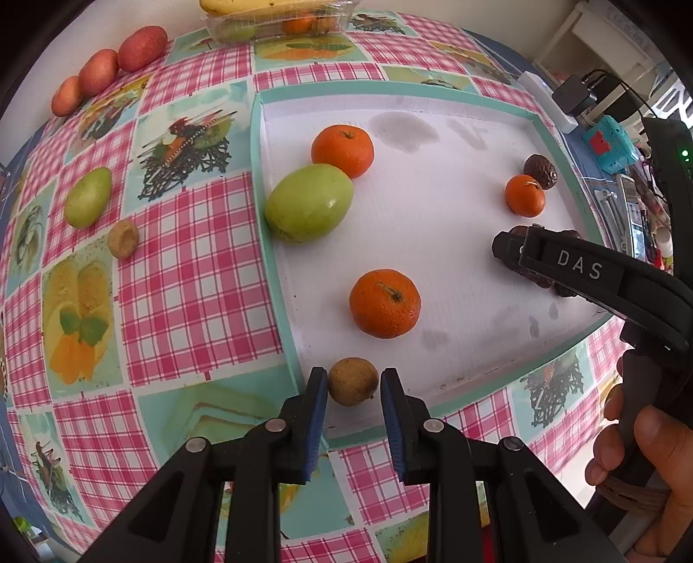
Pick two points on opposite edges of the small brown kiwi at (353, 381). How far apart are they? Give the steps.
Physical size ≈ 2.4 cm
Endpoints: (353, 357), (353, 406)
Size in pixels = 406 − 357 = 49 px
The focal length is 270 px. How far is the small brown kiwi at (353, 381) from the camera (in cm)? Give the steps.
Distance = focal length × physical size ÷ size in pixels = 270 × 2.4 ÷ 49 = 13.2 cm
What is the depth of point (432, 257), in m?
0.16
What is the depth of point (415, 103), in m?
0.18
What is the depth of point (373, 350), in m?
0.15
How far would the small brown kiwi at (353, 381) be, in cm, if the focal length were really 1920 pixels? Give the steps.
Distance = focal length × physical size ÷ size in pixels = 1920 × 2.4 ÷ 49 = 94.0 cm
